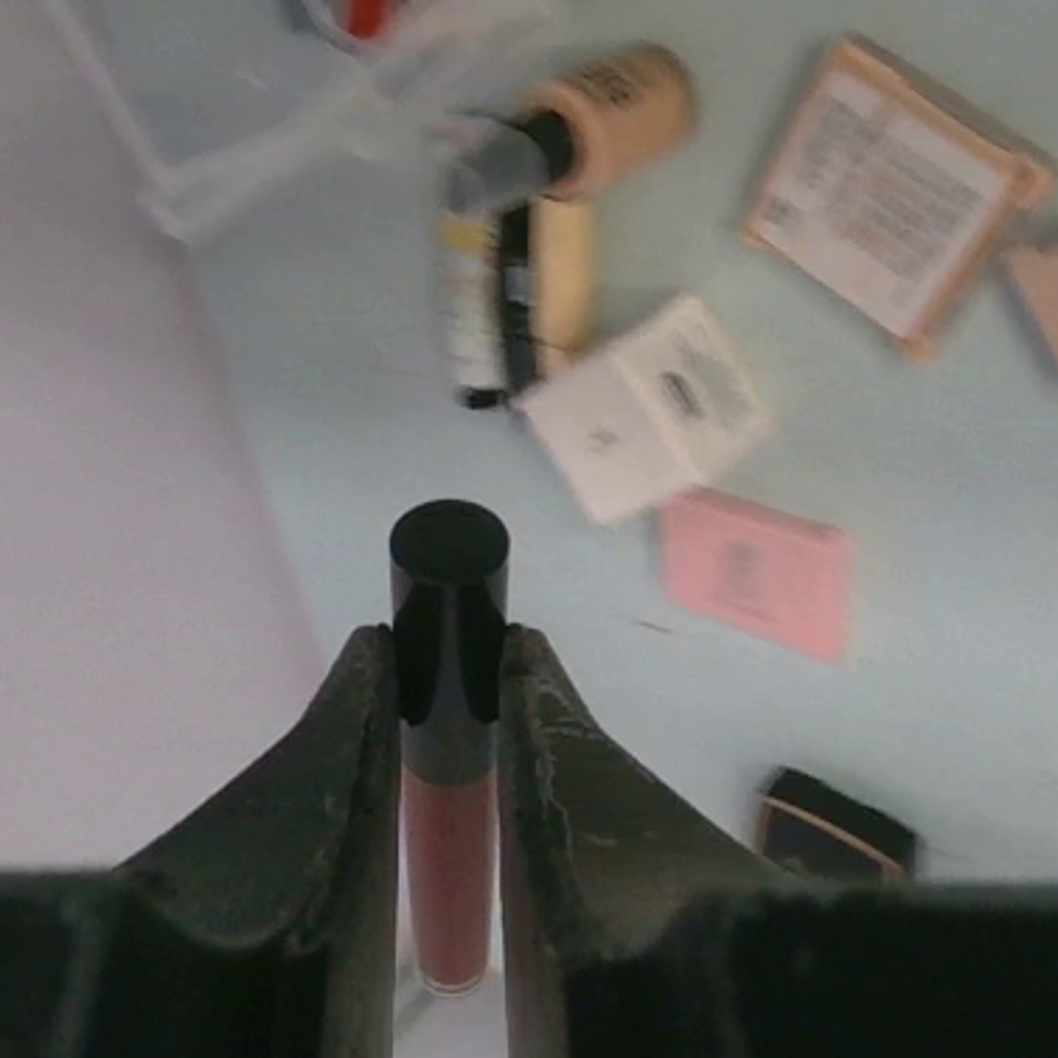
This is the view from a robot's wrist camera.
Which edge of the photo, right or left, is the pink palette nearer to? right
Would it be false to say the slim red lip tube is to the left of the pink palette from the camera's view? no
